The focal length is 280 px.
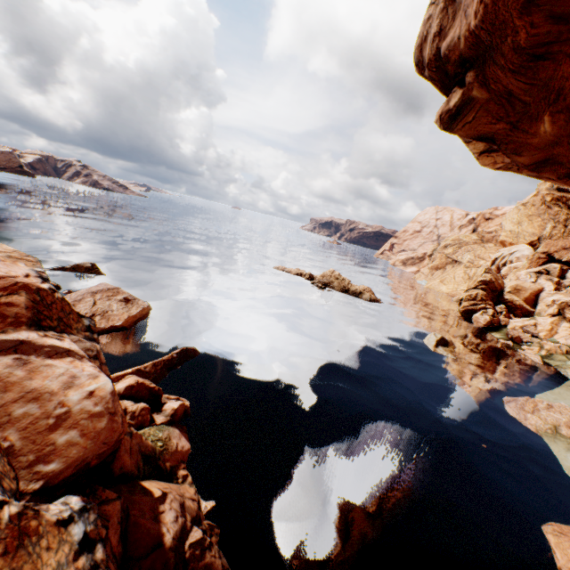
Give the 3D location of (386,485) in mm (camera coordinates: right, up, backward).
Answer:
(3821, -7592, -10773)

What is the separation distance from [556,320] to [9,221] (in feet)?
231

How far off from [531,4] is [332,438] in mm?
20884

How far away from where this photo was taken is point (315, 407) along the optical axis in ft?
47.0

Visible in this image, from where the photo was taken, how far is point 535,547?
386 inches

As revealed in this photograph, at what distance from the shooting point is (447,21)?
18.8 meters

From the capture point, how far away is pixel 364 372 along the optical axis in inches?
752

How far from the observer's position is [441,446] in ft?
44.7

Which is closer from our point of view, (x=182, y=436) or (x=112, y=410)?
(x=112, y=410)

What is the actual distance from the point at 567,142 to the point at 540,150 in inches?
49.7

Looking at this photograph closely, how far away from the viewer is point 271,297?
30484mm

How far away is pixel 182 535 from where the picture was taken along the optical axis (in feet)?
21.0

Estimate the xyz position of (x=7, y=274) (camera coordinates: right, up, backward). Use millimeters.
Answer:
(-5487, 203, -5637)

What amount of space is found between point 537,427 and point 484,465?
7.38 meters

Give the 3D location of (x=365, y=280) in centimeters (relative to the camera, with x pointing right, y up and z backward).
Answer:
(1619, 98, -5725)

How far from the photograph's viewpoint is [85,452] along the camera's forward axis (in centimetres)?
458

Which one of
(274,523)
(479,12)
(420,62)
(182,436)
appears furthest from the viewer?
(420,62)

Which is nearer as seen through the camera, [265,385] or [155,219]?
[265,385]

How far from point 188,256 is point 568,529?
40.2 meters

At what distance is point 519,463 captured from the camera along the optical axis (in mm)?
13859

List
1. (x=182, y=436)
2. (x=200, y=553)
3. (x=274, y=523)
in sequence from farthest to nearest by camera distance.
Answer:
(x=182, y=436), (x=274, y=523), (x=200, y=553)

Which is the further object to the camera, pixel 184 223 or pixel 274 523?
pixel 184 223

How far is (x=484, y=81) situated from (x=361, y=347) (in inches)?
749
